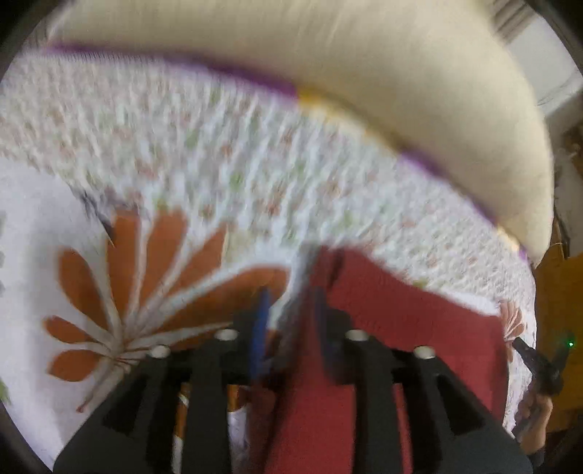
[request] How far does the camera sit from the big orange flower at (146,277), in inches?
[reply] ~4.6 in
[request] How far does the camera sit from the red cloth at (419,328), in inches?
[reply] ~7.4 in
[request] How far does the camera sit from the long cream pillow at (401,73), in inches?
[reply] ~7.1 in
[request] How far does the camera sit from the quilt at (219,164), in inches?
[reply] ~6.5 in
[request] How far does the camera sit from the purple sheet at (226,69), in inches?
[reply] ~8.0 in
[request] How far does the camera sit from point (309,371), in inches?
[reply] ~5.1 in
